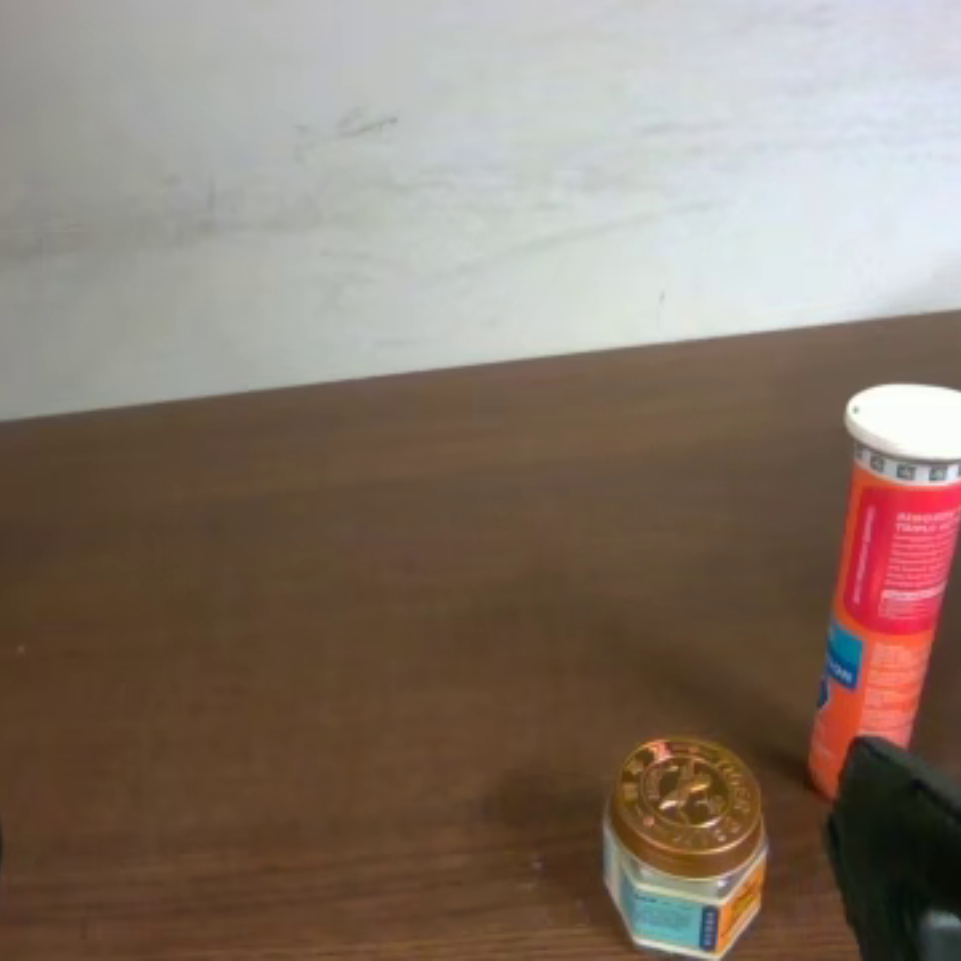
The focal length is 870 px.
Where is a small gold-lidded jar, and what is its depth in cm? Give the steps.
Pixel: (682, 815)
Endpoints: (604, 847), (764, 847)
Size in pixels = 764 - 604 = 160 px
True size ≈ 4.1 cm
Distance from the camera = focal length × true size / size in pixels = 870 × 4.1 / 160 = 22.3 cm
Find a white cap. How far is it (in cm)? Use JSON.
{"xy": [914, 423], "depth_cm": 21.9}
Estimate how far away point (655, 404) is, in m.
0.542
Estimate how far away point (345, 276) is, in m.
0.609
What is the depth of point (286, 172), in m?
0.575
